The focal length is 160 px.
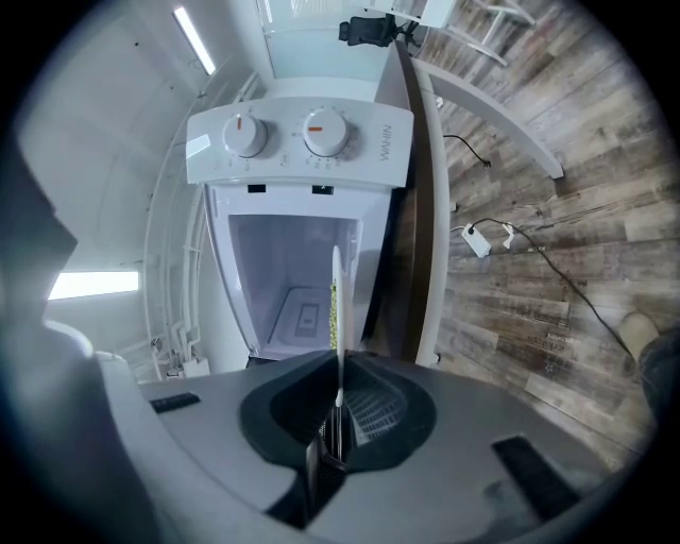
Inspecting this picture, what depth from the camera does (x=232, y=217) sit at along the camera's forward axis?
18.5cm

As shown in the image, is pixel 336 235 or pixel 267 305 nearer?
pixel 267 305

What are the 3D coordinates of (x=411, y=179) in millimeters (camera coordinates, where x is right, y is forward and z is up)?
(80, 163, 104)

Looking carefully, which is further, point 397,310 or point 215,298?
point 215,298

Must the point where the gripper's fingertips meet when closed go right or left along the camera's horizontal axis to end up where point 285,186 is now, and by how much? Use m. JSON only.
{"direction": "left", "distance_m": 0.058}

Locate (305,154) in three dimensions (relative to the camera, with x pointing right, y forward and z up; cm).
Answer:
(-3.4, 12.8, 10.6)

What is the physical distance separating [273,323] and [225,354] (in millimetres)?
2840

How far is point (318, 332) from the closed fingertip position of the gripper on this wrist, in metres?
0.323

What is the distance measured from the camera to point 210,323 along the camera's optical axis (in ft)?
6.999

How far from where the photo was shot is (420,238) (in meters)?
0.161

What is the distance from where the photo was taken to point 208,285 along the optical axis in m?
2.131

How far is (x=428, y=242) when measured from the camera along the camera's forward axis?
0.161m

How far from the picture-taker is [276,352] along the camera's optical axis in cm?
30.6

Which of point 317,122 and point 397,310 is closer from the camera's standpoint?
point 317,122

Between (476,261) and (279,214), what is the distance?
104.9 centimetres

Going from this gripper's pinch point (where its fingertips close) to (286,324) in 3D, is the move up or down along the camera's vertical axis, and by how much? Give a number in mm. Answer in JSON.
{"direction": "down", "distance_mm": 91}

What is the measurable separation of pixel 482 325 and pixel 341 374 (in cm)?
100.5

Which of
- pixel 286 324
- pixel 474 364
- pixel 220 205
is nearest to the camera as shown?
pixel 220 205

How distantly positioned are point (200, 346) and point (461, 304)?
11.755 ft

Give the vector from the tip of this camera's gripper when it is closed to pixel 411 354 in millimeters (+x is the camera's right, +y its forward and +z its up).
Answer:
(91, 66, -50)

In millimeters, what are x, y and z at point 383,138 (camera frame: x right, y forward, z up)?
(38, 122, 121)

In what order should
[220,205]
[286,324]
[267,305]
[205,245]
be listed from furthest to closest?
[205,245], [286,324], [267,305], [220,205]

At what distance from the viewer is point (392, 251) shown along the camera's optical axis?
0.212 m

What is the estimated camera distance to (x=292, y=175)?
13.9 cm

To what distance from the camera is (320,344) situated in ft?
1.119

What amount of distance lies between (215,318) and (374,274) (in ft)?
9.671

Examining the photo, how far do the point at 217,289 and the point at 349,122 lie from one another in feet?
9.425
